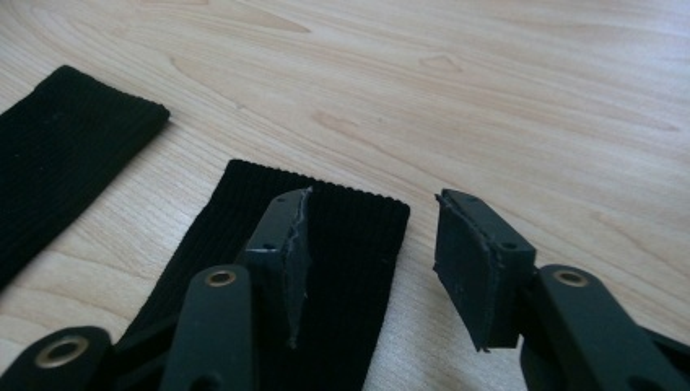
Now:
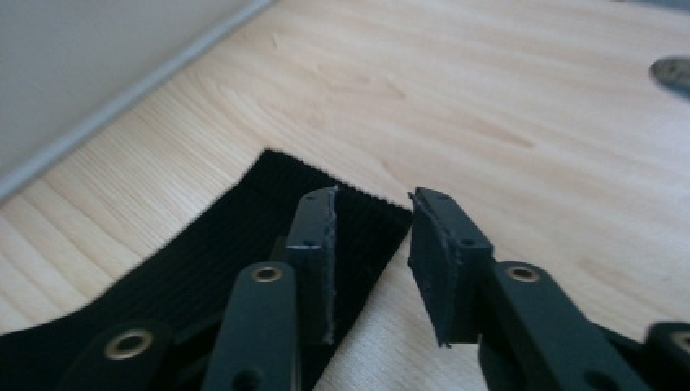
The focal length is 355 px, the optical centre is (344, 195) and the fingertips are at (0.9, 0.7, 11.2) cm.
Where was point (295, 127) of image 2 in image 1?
[98, 38]
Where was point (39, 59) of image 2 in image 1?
out of view
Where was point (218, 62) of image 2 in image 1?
out of view
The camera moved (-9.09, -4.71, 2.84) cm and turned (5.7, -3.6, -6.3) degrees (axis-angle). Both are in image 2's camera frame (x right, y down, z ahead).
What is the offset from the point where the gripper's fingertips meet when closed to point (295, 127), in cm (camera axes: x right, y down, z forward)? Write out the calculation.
Match in image 1: (98, 38)
Lens distortion: small
With the camera's turn undone = (98, 38) rotated by (-5.7, 3.6, 6.3) degrees = (154, 61)
Parallax in x = 154 - 295 = -141 px
Pixels from centre = 154 - 344 = -190 px
Depth = (focal length * move right - pixels from centre * move ahead) / parallax = (355 * (-9.09) - (-190) * 2.84) / (-141) = (-3226.95 - (-539.6)) / (-141) = -2687.35 / (-141) = 19.1 cm
Right of the camera = (x - centre x) * depth / focal length = (295 - 344) * 19.1 / 355 = -2.6 cm
Down from the camera = (y - centre y) * depth / focal length = (127 - 195) * 19.1 / 355 = -3.7 cm
Offset = (right, down, depth) - fingertips = (-2.6, -3.7, 19.1) - (0.9, 0.7, 11.2) = (-3.5, -4.4, 7.9) cm
Would closing now pinch that exact spot? no
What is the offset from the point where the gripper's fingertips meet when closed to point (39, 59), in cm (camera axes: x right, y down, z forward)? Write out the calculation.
Match in image 1: out of view, so can't triangulate
Depth ~ 15.8 cm
Right of the camera = (x - centre x) * depth / focal length = (39 - 344) * 15.8 / 355 = -13.6 cm
Down from the camera = (y - centre y) * depth / focal length = (59 - 195) * 15.8 / 355 = -6.1 cm
Offset = (right, down, depth) - fingertips = (-13.6, -6.1, 15.8) - (0.9, 0.7, 11.2) = (-14.5, -6.8, 4.6) cm
Would closing now pinch that exact spot? no
